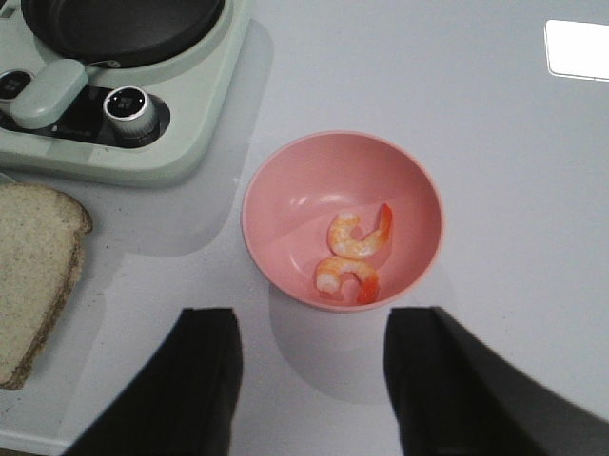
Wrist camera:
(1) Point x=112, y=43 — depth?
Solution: 37.6 cm
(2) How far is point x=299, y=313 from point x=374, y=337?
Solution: 5.6 cm
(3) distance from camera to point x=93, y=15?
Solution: 40.2 cm
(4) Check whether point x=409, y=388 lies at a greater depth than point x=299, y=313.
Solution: no
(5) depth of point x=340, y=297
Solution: 32.8 cm
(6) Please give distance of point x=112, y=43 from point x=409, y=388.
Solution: 37.7 cm
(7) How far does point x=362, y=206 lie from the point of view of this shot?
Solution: 36.1 cm
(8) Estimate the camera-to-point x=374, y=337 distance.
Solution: 32.9 cm
